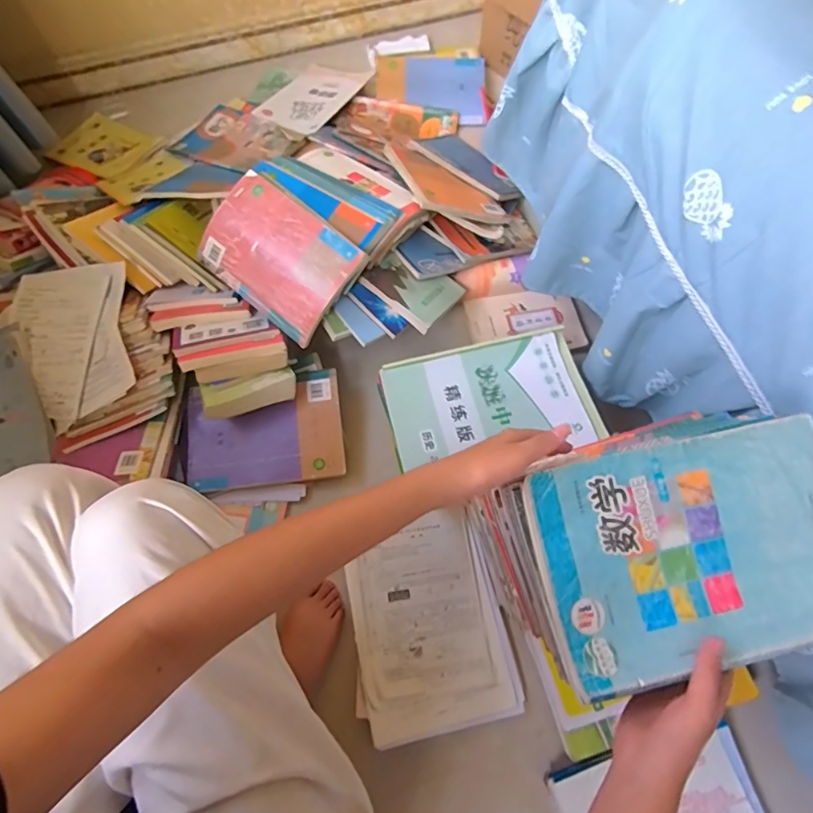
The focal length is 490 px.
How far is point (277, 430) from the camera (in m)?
0.81
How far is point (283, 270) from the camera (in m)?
0.78
